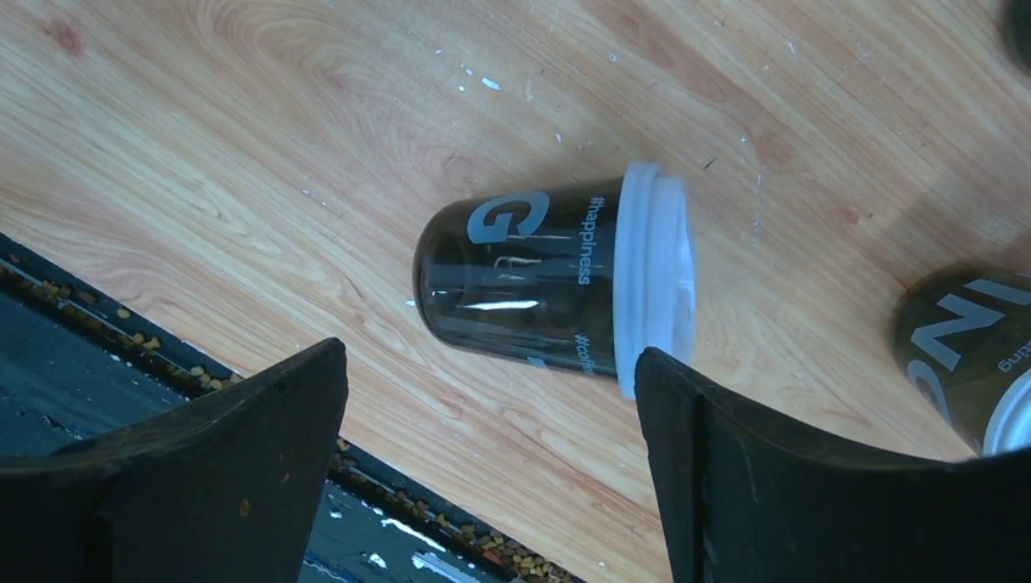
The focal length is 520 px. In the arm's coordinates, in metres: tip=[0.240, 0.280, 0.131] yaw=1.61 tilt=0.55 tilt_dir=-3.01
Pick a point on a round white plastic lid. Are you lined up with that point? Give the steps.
Round white plastic lid: at (1003, 437)
Going straight down, the gripper lands at: (499, 309)
Offset right in the image ≈ 0.171 m
Offset up in the image ≈ -0.041 m
Image right, in the arm's axes = (cos(yaw), sin(yaw)) = (cos(1.61), sin(1.61)) = (-0.039, 0.999)
Image up, in the arm's axes = (-sin(yaw), cos(yaw)) = (-0.999, -0.039)
Move = offset right × image right + offset up × image up = 0.171 × (-0.039, 0.999) + (-0.041) × (-0.999, -0.039) = (0.034, 0.172) m
New position = tip + move = (0.240, 0.280) + (0.034, 0.172) = (0.274, 0.452) m
Length of the move = √(0.034² + 0.172²) = 0.175 m
Lined up (within 0.02 m)? 0.175 ≥ 0.02, so no
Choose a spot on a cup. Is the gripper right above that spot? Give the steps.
Cup: at (552, 270)
Going straight down, the gripper lands at: (499, 309)
Offset right in the image ≈ 0.018 m
Offset up in the image ≈ 0.016 m
Image right, in the arm's axes = (cos(yaw), sin(yaw)) = (cos(1.61), sin(1.61)) = (-0.039, 0.999)
Image up, in the arm's axes = (-sin(yaw), cos(yaw)) = (-0.999, -0.039)
Move = offset right × image right + offset up × image up = 0.018 × (-0.039, 0.999) + 0.016 × (-0.999, -0.039) = (-0.017, 0.017) m
New position = tip + move = (0.240, 0.280) + (-0.017, 0.017) = (0.223, 0.297) m
Length of the move = √((-0.017)² + 0.017²) = 0.024 m
Lined up (within 0.02 m)? 0.024 ≥ 0.02, so no
